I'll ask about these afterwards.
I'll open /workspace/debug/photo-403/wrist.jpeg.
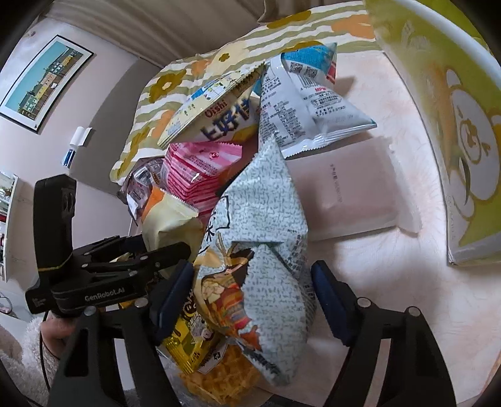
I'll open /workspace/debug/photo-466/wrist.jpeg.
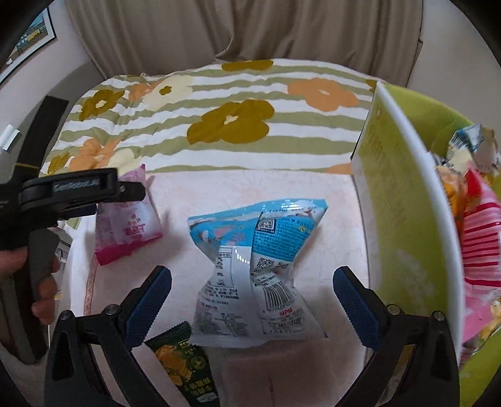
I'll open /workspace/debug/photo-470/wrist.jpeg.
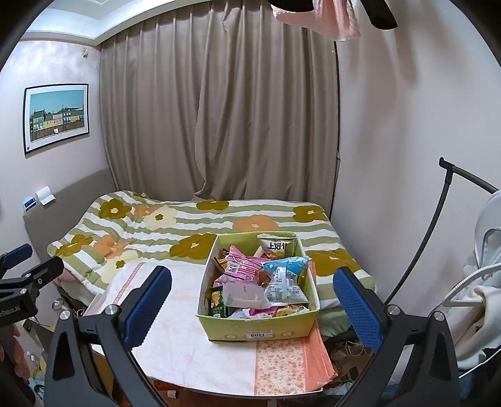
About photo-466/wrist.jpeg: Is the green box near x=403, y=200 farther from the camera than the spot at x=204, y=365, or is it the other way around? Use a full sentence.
Out of the green box near x=403, y=200 and the spot at x=204, y=365, the one further from the camera is the spot at x=204, y=365.
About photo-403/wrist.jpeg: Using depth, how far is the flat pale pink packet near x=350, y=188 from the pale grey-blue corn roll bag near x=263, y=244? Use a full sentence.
The flat pale pink packet near x=350, y=188 and the pale grey-blue corn roll bag near x=263, y=244 sit about 2.9 inches from each other.
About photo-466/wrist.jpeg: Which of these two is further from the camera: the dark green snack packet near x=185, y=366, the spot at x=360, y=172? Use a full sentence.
As for the dark green snack packet near x=185, y=366 and the spot at x=360, y=172, the farther away is the spot at x=360, y=172.
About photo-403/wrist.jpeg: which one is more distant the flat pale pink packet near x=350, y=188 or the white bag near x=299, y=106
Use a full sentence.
Between the white bag near x=299, y=106 and the flat pale pink packet near x=350, y=188, the one that lies farther from the camera is the white bag.
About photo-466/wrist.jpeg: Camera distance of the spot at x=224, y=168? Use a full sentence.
The distance from the camera to the spot at x=224, y=168 is 18.9 inches.
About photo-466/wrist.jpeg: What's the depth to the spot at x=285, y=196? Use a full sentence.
The range from the camera to the spot at x=285, y=196 is 8.8 inches.
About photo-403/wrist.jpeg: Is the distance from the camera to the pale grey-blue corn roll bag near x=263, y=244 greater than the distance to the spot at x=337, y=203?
no
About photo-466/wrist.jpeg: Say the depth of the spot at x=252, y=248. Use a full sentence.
The camera sees the spot at x=252, y=248 at a depth of 4.8 inches.
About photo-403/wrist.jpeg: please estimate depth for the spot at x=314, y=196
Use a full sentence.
The distance between the lens and the spot at x=314, y=196 is 5.1 inches.
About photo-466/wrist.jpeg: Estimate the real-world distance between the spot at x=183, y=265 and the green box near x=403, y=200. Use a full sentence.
A string stretched from the spot at x=183, y=265 to the green box near x=403, y=200 would measure 8.2 inches.
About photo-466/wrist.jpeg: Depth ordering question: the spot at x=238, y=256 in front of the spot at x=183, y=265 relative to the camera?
yes
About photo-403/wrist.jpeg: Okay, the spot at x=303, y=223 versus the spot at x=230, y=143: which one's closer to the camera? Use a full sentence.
Weighing the spot at x=303, y=223 against the spot at x=230, y=143 for camera distance, the nearer is the spot at x=303, y=223.
